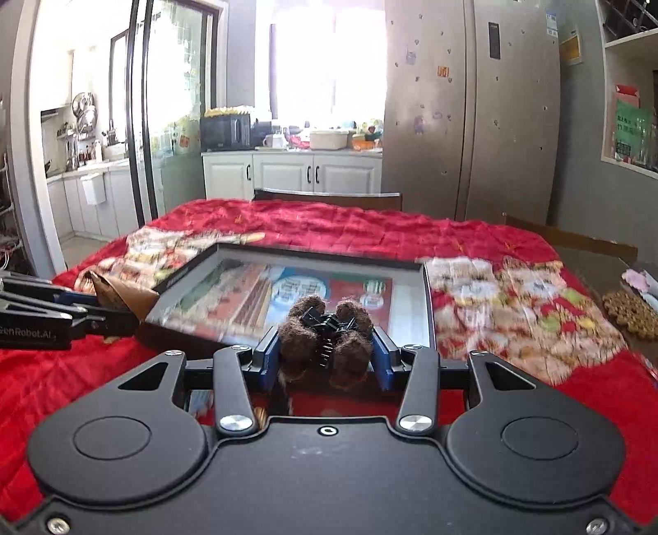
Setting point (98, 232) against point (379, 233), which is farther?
point (98, 232)

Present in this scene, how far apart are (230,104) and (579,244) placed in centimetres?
256.2

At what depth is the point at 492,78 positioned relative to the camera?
1.110 metres

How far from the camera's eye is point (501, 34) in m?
0.991

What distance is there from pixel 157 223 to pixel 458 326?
669 mm

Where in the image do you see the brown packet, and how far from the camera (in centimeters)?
[119, 294], 18.0 centimeters

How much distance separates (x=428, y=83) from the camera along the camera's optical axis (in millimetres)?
1218

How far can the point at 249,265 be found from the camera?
45.6cm

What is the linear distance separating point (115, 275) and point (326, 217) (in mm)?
451

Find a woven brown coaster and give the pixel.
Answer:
(629, 315)

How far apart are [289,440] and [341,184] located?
192.3 centimetres

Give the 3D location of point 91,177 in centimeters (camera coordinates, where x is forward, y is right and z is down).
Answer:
(219.7, -224.5, -78.2)

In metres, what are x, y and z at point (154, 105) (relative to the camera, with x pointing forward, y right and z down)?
(1.685, -1.204, -1.072)

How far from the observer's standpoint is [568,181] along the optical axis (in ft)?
3.692

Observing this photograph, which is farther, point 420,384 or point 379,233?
point 379,233

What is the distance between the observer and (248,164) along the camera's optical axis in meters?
2.027

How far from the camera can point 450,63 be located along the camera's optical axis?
1.144 metres

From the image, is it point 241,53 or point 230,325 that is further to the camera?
point 241,53

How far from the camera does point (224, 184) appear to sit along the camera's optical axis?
214.7 centimetres
